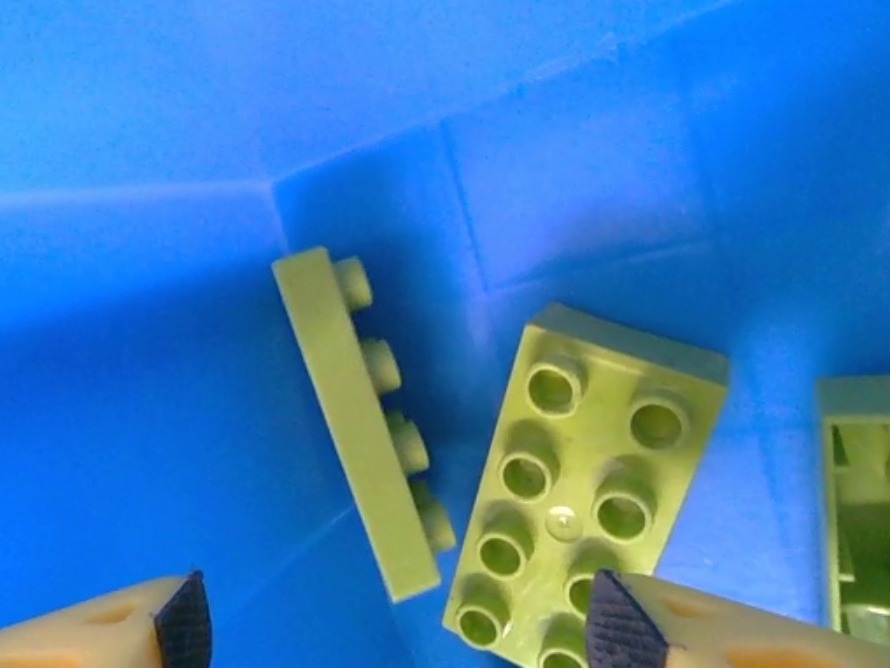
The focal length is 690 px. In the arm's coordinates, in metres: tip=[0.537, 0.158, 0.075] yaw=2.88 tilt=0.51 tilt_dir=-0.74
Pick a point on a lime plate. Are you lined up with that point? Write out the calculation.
Lime plate: pixel (361, 419)
Where the gripper would land: (481, 506)
Error right in the picture ≈ -0.020 m
Error up in the picture ≈ 0.016 m
Picture right, in the arm's axes = (cos(yaw), sin(yaw)) = (cos(2.88), sin(2.88)) = (-0.966, 0.259)
Picture up, in the arm's axes = (-sin(yaw), cos(yaw)) = (-0.259, -0.966)
Move = error right × picture right + error up × picture up = -0.020 × (-0.966, 0.259) + 0.016 × (-0.259, -0.966) = (0.015, -0.021) m
Target = tip + move = (0.537, 0.158) + (0.015, -0.021) = (0.552, 0.137) m
Length of the move = √(0.015² + (-0.021)²) = 0.026 m
Lined up (within 0.02 m)? 0.026 ≥ 0.02, so no
